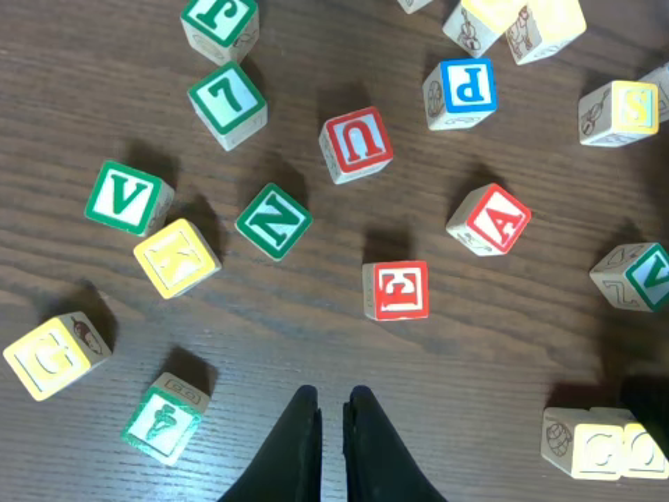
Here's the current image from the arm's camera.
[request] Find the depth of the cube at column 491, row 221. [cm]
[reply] Approximately 24.7 cm.
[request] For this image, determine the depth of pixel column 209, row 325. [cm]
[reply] 25.3 cm.
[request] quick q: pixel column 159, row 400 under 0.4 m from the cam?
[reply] Yes
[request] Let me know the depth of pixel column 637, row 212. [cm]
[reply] 29.3 cm from the camera.
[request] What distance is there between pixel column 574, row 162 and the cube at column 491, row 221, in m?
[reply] roughly 0.089 m
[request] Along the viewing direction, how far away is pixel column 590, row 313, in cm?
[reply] Roughly 28.5 cm.
